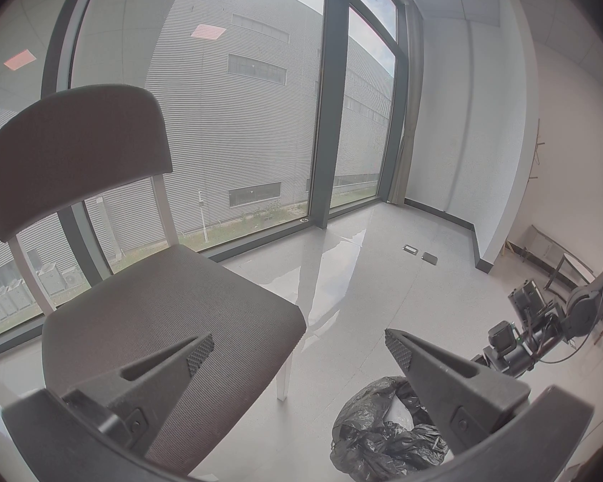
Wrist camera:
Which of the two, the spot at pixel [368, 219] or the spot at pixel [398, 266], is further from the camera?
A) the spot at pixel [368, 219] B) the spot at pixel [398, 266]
A
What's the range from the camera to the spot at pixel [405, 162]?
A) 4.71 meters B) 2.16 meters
B
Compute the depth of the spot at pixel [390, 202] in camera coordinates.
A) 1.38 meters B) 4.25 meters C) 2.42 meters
C
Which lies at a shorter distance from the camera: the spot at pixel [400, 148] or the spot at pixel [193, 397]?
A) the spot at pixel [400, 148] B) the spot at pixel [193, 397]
B
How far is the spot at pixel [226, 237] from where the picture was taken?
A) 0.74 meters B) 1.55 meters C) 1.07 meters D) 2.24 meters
C
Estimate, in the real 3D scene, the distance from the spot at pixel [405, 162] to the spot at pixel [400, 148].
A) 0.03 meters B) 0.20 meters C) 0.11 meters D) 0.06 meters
B
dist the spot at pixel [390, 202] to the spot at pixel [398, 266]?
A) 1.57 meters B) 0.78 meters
A
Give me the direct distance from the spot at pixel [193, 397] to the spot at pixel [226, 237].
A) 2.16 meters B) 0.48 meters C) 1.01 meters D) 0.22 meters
C
